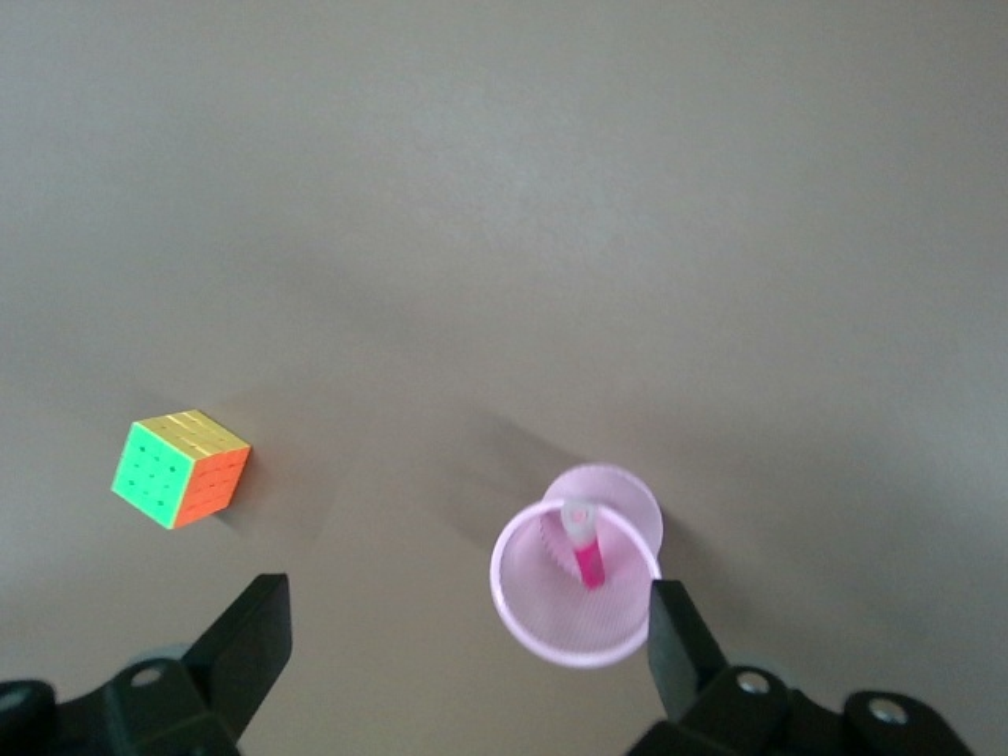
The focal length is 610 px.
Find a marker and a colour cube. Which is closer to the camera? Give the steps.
Marker: pixel (583, 548), depth ~ 32.3 cm
Colour cube: pixel (181, 466), depth ~ 43.1 cm
Compare the depths: 32.3 < 43.1
Answer: marker
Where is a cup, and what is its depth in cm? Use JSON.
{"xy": [575, 588], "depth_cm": 39.3}
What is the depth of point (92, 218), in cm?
50.2
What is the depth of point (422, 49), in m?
0.41
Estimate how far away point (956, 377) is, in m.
0.34
